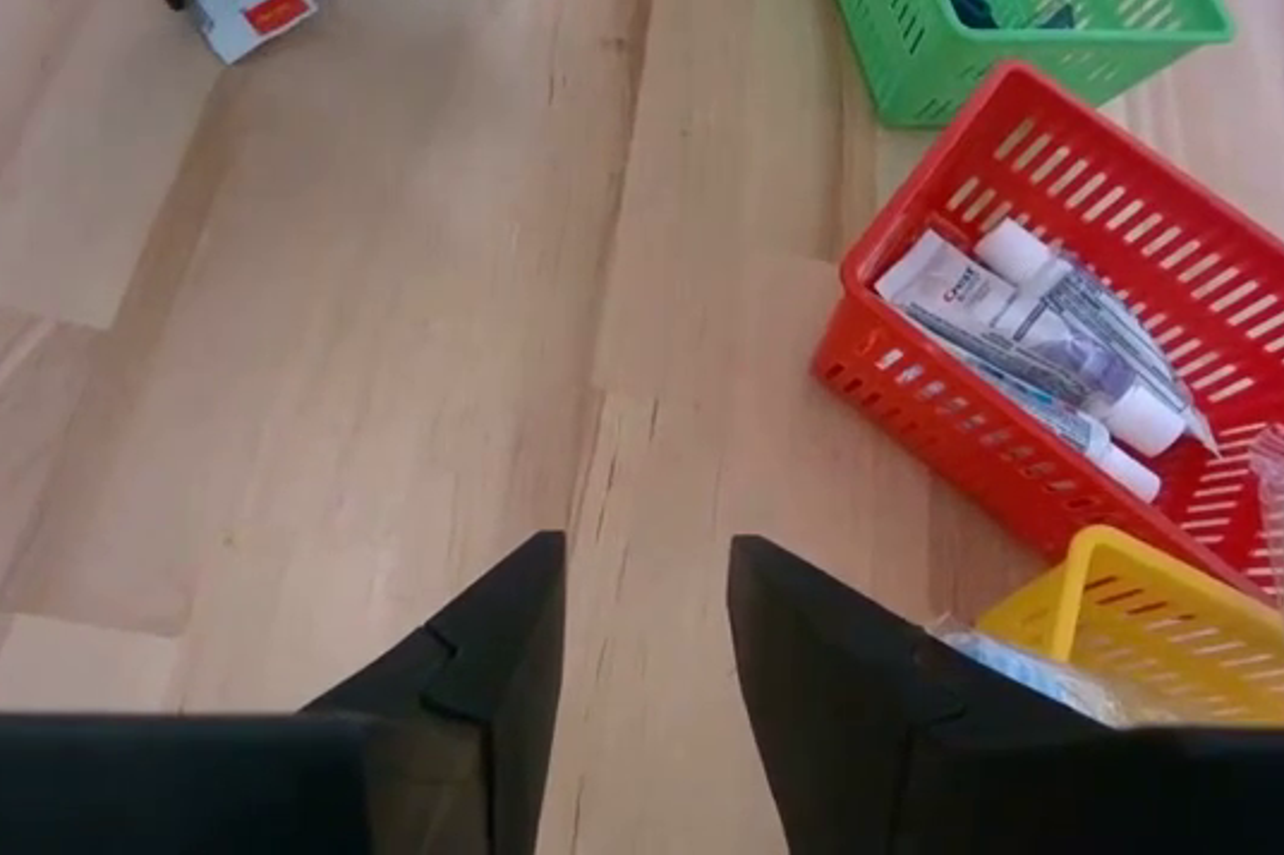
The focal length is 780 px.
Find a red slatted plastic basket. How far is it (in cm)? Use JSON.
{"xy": [1254, 319], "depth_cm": 24.2}
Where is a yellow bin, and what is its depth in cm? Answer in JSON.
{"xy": [1127, 614], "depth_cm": 19.7}
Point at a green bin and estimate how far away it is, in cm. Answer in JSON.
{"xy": [928, 56], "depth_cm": 25.8}
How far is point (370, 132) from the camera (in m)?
0.256
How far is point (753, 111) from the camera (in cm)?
28.8
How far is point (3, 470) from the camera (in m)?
0.201
